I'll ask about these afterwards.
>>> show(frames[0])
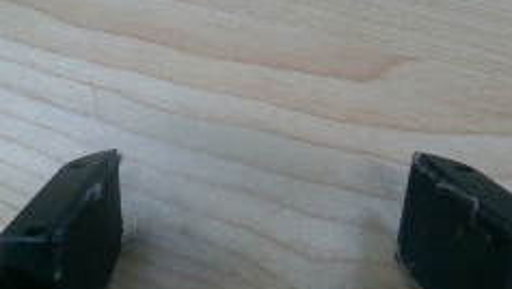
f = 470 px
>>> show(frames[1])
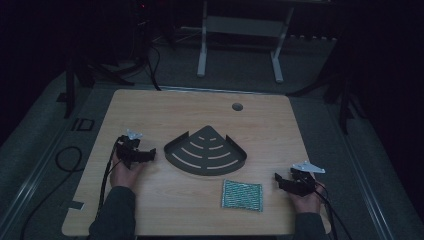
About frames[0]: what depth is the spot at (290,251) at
4.2 inches.

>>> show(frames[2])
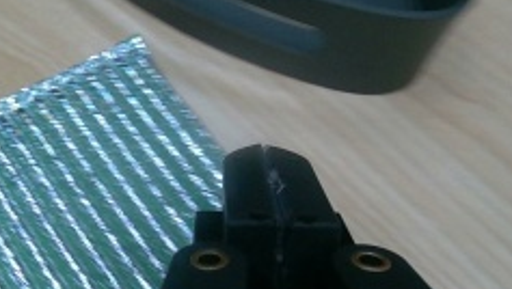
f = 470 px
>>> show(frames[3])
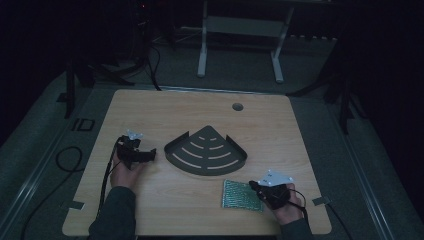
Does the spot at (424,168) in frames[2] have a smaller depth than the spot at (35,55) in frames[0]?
No.

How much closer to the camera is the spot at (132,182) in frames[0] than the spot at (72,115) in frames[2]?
1.9 inches.

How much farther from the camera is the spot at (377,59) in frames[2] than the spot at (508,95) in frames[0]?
1.6 inches.

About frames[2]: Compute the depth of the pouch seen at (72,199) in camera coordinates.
5.7 inches.

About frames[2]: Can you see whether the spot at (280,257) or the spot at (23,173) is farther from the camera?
The spot at (23,173).

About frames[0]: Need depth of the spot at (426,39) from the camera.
5.6 inches.

